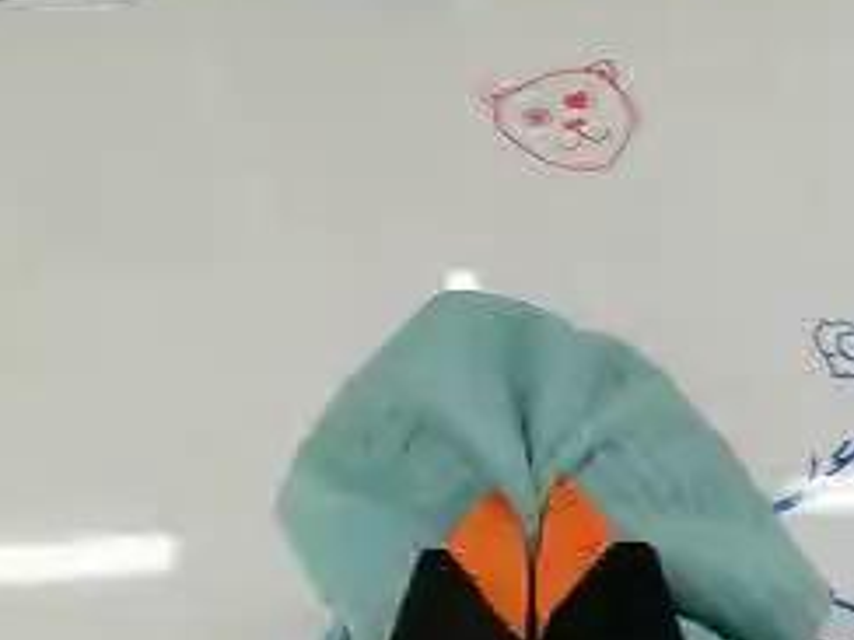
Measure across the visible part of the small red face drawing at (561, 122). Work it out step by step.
Physical span ≈ 7.4 cm
Endpoints: (502, 135), (636, 107)
Apparent span = √((636 − 502)² + (135 − 107)²) = 137 px
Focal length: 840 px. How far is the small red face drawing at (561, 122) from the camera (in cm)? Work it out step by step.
Depth = focal length × physical span / apparent span = 840 × 7.4 / 137 = 45.4 cm
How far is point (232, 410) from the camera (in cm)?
34.9
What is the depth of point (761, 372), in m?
0.35
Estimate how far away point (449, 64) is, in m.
0.48
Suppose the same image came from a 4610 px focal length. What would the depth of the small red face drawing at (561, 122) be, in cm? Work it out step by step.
Depth = focal length × physical span / apparent span = 4610 × 7.4 / 137 = 249.0 cm
